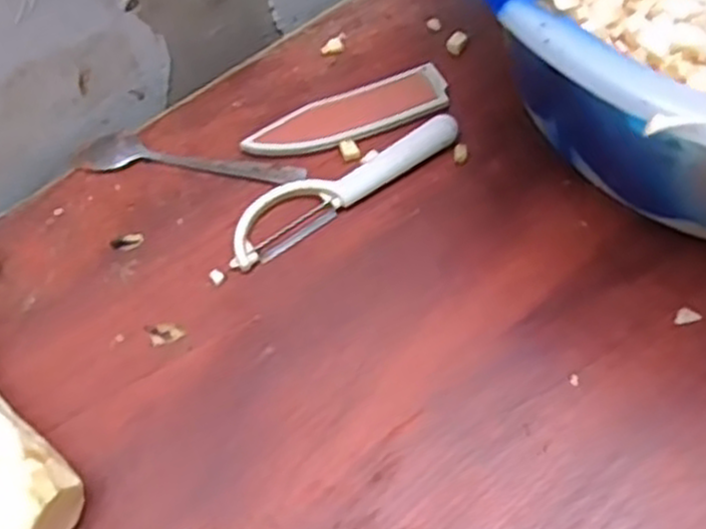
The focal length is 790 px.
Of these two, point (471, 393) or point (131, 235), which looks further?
point (131, 235)

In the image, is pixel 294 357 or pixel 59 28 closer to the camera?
pixel 294 357

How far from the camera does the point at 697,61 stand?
0.348 metres

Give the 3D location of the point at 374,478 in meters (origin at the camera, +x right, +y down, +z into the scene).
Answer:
(0.009, 0.094, 0.345)

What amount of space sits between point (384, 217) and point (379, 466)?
13.4 cm

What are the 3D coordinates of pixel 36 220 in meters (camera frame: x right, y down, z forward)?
(-0.174, -0.024, 0.430)

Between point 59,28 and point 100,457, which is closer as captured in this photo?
point 100,457

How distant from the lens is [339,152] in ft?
1.443

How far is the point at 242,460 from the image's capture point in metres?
0.354

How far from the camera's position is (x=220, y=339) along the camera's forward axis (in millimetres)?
385

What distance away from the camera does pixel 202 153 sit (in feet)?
1.458

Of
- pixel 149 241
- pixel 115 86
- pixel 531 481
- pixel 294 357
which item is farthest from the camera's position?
pixel 115 86

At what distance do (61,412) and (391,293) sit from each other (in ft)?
0.551

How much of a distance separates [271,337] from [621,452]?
0.169 meters

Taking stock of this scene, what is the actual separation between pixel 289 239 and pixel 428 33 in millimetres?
174

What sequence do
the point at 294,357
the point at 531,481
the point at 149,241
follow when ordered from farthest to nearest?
1. the point at 149,241
2. the point at 294,357
3. the point at 531,481

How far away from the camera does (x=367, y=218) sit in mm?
417

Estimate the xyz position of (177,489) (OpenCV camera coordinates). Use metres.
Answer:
(-0.078, 0.100, 0.347)

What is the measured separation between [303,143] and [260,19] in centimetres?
13.3

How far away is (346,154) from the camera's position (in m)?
0.439

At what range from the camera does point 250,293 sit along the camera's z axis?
15.60 inches

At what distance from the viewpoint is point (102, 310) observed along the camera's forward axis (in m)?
0.398

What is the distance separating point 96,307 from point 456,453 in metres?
0.194
